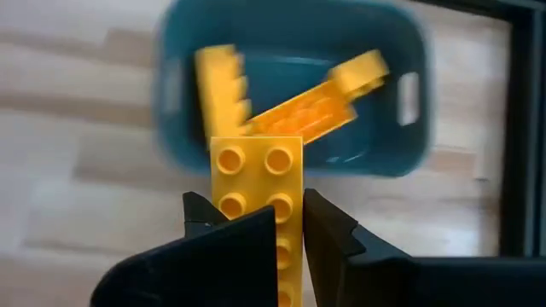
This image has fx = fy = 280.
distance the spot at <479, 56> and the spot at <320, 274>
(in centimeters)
25.6
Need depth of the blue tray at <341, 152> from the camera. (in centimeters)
21.2
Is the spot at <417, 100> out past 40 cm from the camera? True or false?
False.
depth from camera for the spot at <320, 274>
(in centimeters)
8.4
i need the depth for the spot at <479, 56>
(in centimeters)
23.9
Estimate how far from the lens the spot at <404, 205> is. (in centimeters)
22.2
